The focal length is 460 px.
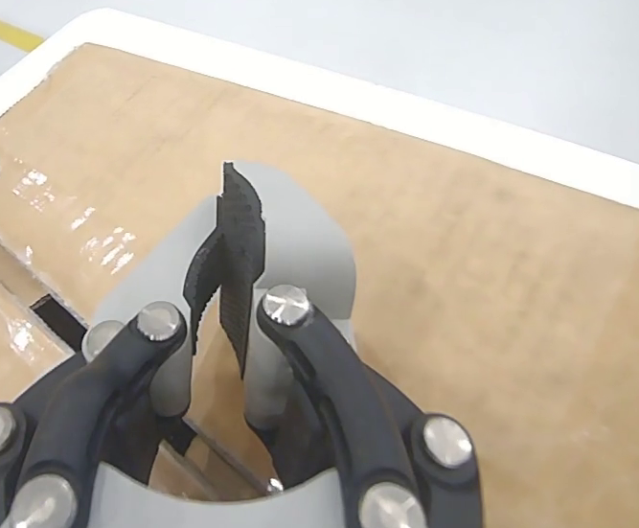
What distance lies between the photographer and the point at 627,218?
0.453 feet

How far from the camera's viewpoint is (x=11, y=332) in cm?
14.5

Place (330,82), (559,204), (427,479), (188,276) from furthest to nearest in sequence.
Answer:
(330,82) → (559,204) → (188,276) → (427,479)

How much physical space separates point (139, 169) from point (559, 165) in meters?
0.291

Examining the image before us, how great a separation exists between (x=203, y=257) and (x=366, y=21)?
150.9 centimetres

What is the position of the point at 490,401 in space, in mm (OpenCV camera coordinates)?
(38, 31, 117)

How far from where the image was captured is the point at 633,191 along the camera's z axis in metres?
0.323

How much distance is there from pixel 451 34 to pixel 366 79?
0.285 m

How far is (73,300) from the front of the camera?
14.9cm

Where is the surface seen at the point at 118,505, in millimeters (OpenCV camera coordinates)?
(-26, 32, 60)

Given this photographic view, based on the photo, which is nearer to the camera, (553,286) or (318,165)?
(553,286)

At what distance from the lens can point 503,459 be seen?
0.111m

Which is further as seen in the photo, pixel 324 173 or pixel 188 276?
pixel 324 173

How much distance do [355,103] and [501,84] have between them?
3.145 ft

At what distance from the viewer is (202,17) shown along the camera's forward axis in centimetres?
155.9

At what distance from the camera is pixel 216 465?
0.406ft

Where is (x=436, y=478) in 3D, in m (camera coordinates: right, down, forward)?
(0.016, 0.030, 0.073)

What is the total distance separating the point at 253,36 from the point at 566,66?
3.001ft

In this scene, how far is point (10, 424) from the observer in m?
0.065

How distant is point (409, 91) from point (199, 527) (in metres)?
1.295

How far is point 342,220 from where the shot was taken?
148 mm

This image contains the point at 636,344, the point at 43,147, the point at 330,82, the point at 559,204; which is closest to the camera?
the point at 636,344

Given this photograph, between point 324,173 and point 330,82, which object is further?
point 330,82
